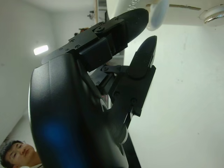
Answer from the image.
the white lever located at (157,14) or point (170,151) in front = white lever located at (157,14)
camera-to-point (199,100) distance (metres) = 0.183
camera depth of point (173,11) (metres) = 0.110
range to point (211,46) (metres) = 0.155
